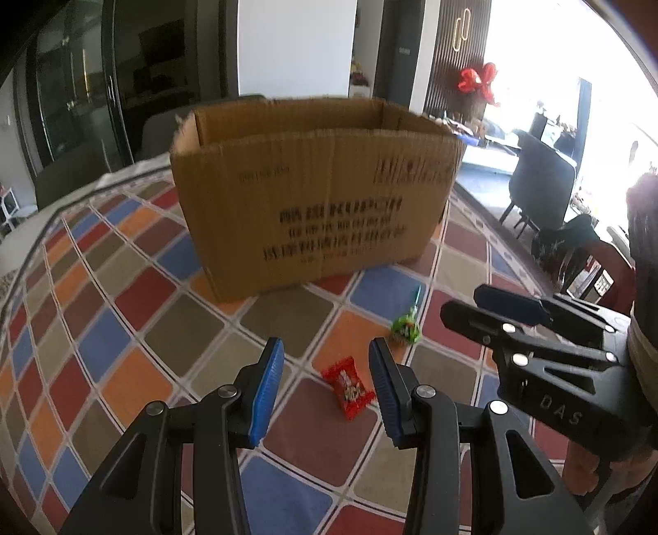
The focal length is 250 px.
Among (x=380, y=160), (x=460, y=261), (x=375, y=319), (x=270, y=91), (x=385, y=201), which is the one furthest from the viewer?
(x=270, y=91)

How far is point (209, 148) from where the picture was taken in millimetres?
120

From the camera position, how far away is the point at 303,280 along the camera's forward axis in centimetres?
24.3

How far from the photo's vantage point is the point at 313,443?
0.157m

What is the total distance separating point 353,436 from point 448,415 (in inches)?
4.95

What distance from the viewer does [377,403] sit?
17.9 cm

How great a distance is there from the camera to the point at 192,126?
0.613ft

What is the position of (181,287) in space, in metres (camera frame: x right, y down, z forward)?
(-0.154, 0.008, 0.239)

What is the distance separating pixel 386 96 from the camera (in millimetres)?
2683

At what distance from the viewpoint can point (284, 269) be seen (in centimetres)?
22.1

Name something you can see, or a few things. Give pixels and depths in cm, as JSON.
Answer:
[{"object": "green wrapped lollipop", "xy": [406, 327], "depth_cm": 19.9}, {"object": "open cardboard box", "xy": [313, 194], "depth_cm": 16.8}, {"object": "small red snack packet", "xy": [348, 388], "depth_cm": 17.4}, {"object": "colourful checkered tablecloth", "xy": [136, 321], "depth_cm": 20.6}]

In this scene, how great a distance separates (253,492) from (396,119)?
388mm

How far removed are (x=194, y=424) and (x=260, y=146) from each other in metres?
0.140

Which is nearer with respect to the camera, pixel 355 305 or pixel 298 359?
pixel 298 359

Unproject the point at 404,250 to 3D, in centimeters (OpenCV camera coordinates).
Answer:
(8.3, -3.2, 25.8)

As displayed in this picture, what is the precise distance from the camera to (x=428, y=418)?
0.064 meters

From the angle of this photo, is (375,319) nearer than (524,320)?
No

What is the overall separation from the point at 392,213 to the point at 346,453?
0.645 feet
